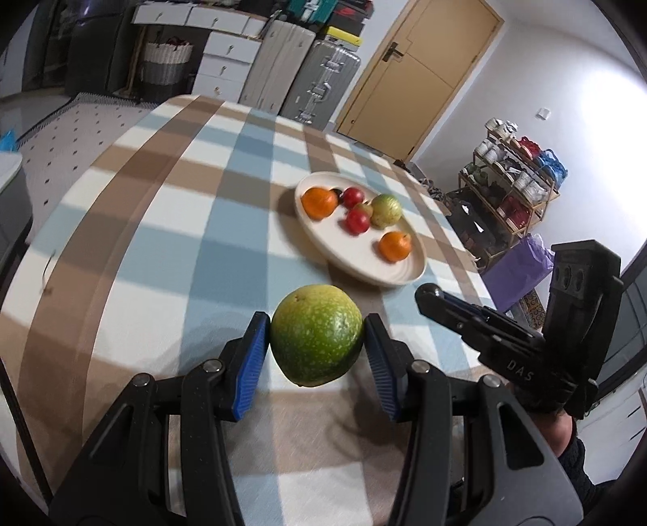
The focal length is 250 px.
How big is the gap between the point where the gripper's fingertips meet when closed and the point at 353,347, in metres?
0.031

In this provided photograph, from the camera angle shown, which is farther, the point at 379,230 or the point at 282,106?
the point at 282,106

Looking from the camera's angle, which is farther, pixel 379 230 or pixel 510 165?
pixel 510 165

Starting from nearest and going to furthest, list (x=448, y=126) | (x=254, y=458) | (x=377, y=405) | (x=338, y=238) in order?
(x=254, y=458) < (x=377, y=405) < (x=338, y=238) < (x=448, y=126)

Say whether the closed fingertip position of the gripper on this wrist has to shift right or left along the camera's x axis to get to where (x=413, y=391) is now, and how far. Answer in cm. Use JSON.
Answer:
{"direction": "right", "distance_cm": 3.2}

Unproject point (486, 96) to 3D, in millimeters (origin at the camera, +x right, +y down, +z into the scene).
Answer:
(1798, -1662, 1772)

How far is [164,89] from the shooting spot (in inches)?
52.96

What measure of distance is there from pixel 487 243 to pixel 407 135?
193.2cm

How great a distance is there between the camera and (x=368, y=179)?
22.10 inches

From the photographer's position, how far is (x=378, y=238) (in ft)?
1.289

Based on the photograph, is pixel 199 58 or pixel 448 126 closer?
pixel 199 58

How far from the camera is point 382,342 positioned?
3.61 inches

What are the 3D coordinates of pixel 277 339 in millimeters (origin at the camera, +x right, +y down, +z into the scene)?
(-18, 38, 106)

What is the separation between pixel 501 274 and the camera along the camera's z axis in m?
1.367

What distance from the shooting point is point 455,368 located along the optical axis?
284mm

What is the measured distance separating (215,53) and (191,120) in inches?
61.32

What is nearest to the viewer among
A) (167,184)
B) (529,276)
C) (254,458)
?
(254,458)

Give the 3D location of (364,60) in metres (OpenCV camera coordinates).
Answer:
(0.461, -1.870, 1.840)

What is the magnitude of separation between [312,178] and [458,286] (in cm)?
34.7

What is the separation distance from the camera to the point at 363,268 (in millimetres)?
326

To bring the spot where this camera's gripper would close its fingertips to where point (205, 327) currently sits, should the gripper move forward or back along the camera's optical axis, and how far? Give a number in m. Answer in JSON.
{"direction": "forward", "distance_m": 0.057}

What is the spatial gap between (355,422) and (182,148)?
1.418 ft

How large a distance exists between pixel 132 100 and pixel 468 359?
2.393 meters

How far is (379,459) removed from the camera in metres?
0.165

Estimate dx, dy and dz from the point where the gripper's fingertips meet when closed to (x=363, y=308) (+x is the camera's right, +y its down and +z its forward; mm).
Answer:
(56, 30, 155)

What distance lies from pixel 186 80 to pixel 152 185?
1.995m

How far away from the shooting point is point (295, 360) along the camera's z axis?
10.0 centimetres
